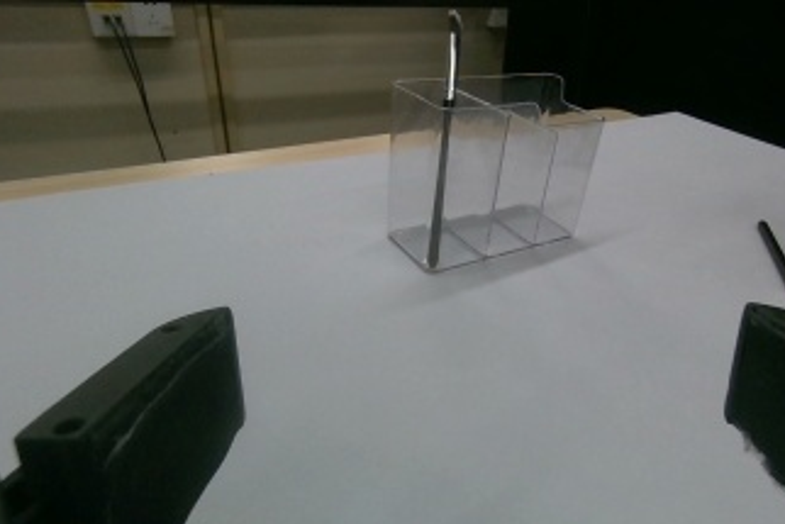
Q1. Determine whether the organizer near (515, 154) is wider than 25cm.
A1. No

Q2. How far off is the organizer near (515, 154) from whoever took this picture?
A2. Around 0.307m

